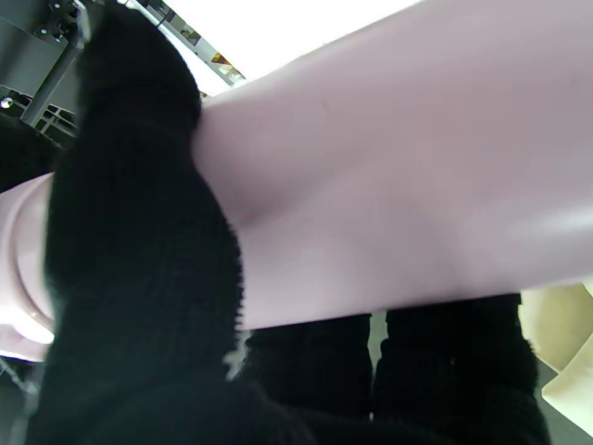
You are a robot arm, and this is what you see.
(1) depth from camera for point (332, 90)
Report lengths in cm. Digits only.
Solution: 7
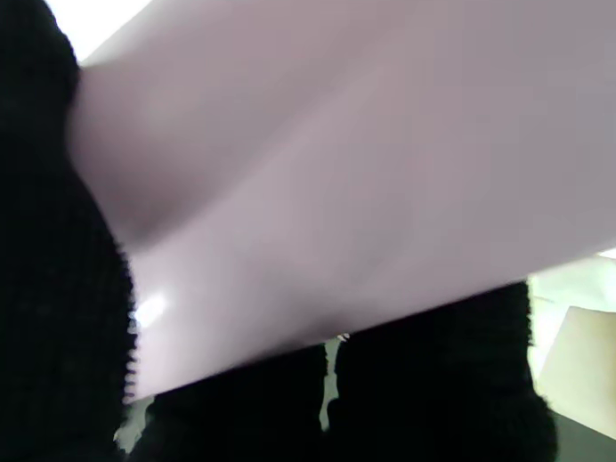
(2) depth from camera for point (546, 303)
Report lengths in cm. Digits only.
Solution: 56
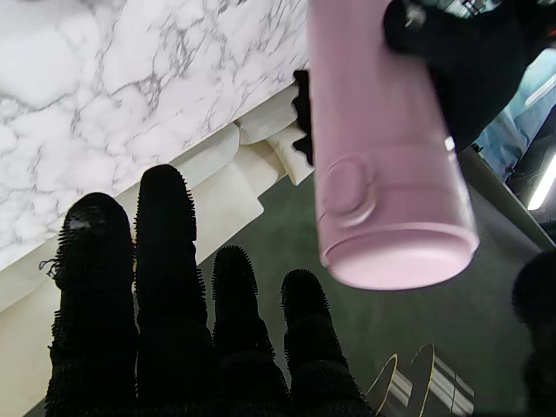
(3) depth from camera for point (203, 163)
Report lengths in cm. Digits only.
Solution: 71
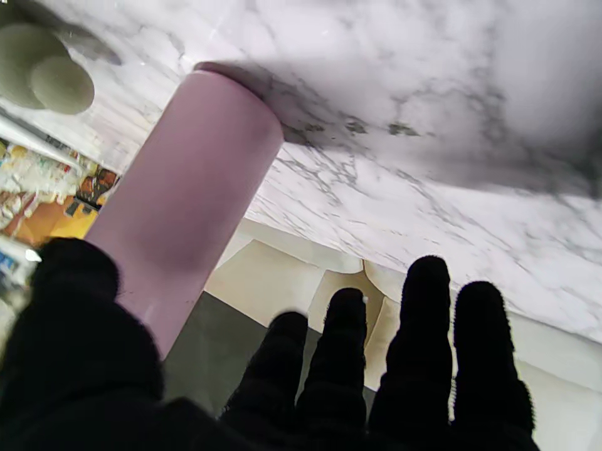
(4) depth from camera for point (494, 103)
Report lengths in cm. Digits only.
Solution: 11
